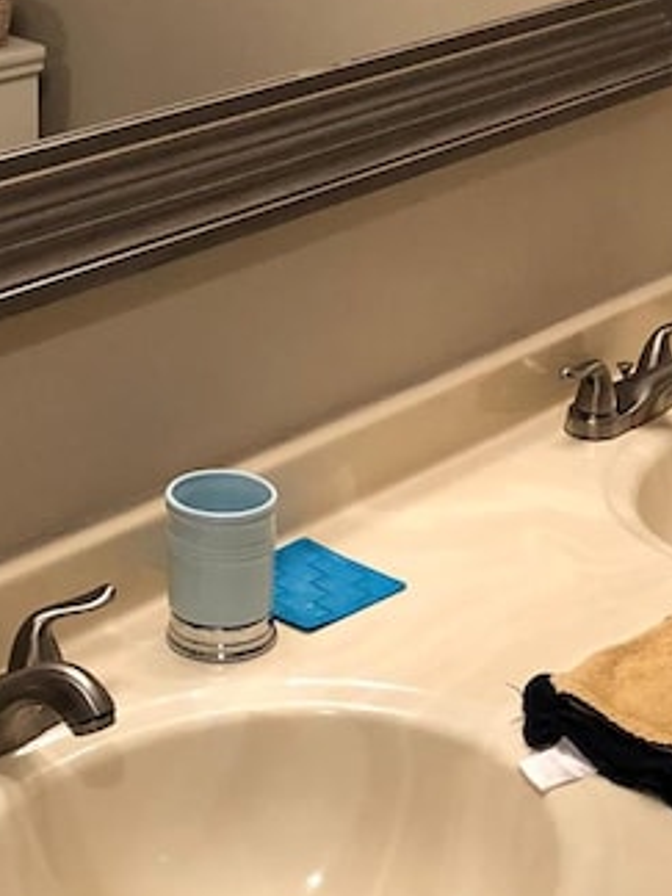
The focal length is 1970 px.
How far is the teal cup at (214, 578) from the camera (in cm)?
134.1
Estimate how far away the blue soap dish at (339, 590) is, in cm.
145.0
